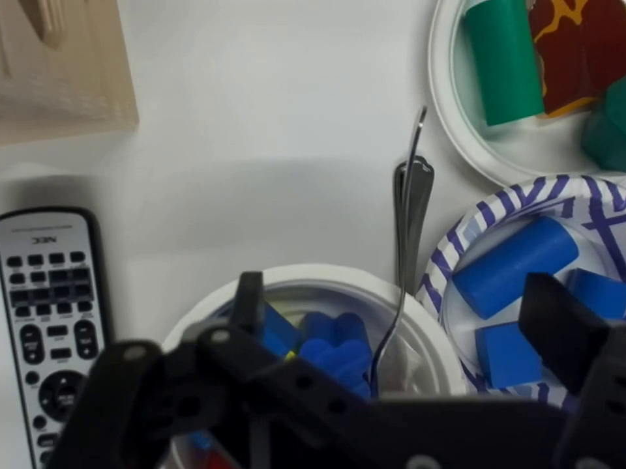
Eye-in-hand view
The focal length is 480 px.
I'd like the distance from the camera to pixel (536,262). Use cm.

Depth: 25.9 cm.

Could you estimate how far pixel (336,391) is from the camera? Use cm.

Depth: 8.9 cm.

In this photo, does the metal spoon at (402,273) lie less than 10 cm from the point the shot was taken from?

no

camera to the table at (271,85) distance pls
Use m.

The depth is 0.257 m.

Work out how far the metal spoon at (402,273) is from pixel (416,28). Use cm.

~13.4 cm

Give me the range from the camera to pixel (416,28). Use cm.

Around 26.0 cm.

